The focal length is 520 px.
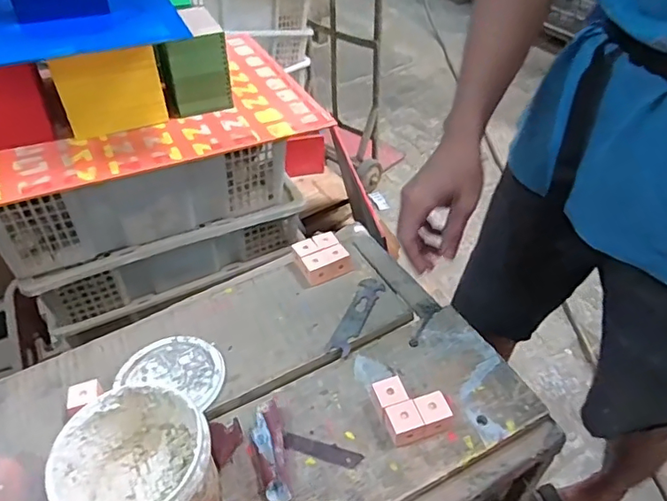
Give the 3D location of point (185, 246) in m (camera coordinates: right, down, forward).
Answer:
(-0.251, -0.007, 0.877)

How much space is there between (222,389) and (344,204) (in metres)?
0.824

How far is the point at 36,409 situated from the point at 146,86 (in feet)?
1.569

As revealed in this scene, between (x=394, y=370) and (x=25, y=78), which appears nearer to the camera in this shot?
(x=394, y=370)

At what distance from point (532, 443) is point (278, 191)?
1.924ft

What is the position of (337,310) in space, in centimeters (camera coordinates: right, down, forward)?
(0.5, 7.9, 68.5)

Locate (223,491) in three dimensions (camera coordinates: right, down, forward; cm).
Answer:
(-11.0, 24.1, 51.9)

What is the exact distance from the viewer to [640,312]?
61.0 centimetres

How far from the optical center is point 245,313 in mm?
696

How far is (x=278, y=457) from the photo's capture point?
519mm

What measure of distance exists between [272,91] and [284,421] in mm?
596

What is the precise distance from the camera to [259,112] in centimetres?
86.6

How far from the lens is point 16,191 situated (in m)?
0.689

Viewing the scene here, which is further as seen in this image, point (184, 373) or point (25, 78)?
point (25, 78)

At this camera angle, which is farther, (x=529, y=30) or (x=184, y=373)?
(x=184, y=373)

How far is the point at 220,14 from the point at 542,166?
1.021 metres

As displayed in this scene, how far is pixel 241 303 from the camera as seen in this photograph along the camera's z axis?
2.335ft

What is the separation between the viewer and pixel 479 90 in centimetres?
54.1

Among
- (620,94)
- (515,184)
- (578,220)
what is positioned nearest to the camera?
(620,94)

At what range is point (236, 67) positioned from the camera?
0.991 metres

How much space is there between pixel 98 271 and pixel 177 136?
258mm

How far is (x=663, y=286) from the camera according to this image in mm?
573

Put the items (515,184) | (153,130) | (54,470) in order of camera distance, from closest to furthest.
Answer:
(54,470) → (515,184) → (153,130)
